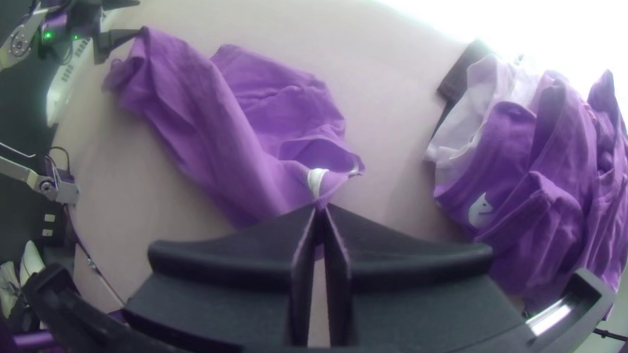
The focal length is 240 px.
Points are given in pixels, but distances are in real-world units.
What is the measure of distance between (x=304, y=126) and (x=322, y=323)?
0.270 meters

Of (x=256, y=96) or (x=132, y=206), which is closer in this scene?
(x=256, y=96)

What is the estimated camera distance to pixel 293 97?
29.6 centimetres

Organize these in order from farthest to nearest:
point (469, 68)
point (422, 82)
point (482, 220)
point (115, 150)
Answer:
1. point (115, 150)
2. point (422, 82)
3. point (469, 68)
4. point (482, 220)

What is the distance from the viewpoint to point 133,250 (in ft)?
1.103

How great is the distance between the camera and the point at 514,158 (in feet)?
0.511

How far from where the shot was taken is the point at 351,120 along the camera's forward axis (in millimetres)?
323

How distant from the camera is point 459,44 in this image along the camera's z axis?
318 millimetres

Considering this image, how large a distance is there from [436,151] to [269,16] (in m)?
0.360

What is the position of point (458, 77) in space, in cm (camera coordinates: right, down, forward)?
(22.6, -14.7, 30.5)

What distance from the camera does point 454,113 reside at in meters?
0.277

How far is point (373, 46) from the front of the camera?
33.3cm

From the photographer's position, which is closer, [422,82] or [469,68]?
[469,68]

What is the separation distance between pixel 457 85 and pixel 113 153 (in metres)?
0.636

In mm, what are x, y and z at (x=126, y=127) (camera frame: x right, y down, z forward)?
(-375, -83, 369)

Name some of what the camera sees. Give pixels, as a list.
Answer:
- small white tag (316, 180)

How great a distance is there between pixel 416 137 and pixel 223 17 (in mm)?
415

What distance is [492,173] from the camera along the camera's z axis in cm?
17.5
